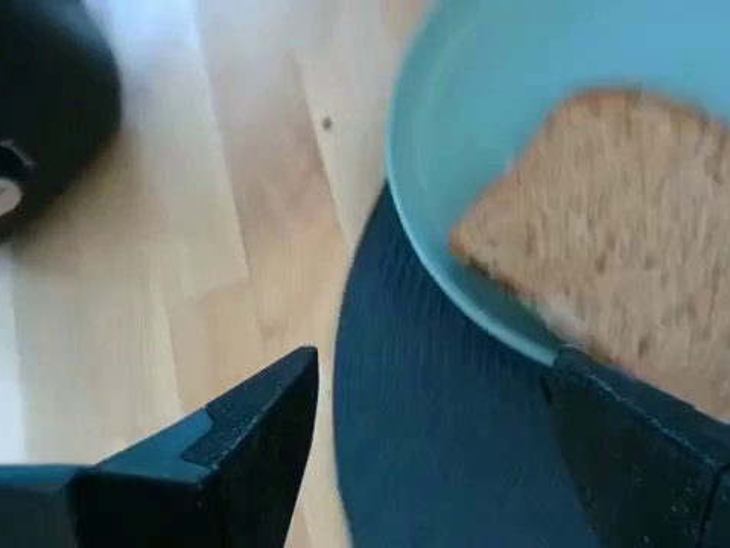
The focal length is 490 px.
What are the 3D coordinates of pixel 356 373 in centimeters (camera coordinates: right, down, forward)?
(-0.3, 4.0, 19.8)

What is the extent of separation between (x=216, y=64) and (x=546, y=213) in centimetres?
18.4

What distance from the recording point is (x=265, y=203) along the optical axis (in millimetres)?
229

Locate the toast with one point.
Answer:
[668, 245]

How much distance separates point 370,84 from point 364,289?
95 mm

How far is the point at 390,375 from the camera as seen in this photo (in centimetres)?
19.4

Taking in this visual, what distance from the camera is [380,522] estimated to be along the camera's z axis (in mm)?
185

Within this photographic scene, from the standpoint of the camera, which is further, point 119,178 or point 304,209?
point 119,178

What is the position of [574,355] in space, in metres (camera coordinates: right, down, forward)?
(0.042, 0.017, 0.098)

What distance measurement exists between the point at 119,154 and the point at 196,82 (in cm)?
5.6

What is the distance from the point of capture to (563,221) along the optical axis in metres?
0.162

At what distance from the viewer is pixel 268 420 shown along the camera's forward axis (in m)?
0.074

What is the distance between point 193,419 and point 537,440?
0.453 ft

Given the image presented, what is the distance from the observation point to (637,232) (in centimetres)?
15.2

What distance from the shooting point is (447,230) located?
7.32 inches

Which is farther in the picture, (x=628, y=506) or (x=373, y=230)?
(x=373, y=230)

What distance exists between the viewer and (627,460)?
0.073 meters

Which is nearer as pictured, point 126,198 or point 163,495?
point 163,495
